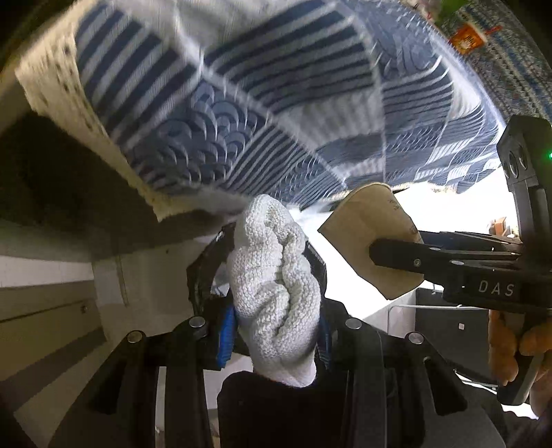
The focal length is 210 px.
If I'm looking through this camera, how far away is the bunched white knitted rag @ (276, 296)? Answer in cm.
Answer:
Roughly 8.7 centimeters.
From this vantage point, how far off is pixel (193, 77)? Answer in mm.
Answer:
Roughly 66 millimeters.
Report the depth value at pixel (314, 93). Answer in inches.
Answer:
Roughly 4.1 inches.
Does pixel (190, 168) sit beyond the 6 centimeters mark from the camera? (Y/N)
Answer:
Y.
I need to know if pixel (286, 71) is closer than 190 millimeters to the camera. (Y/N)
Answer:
Y.
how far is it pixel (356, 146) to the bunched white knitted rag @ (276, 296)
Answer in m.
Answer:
Roughly 0.179 meters.
